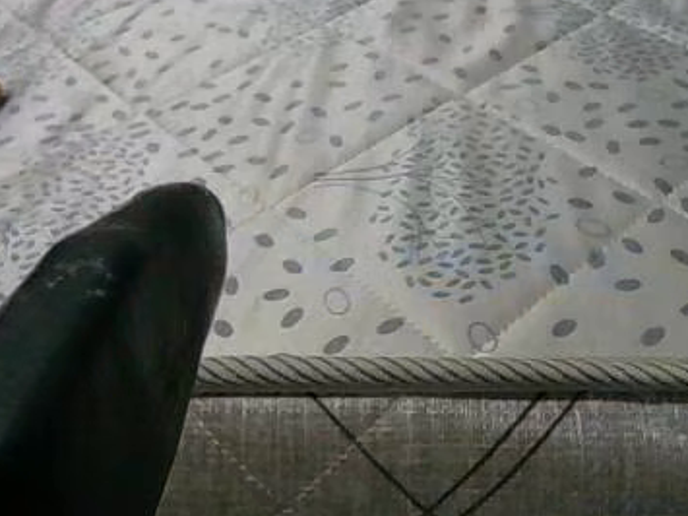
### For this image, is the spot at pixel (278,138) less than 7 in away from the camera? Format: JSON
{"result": false}

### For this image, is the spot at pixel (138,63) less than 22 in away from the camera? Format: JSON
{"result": true}

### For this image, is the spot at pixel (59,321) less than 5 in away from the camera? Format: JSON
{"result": true}

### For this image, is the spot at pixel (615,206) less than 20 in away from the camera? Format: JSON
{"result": true}

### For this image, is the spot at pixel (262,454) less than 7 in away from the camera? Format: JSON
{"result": false}

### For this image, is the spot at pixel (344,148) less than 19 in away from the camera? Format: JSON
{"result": true}

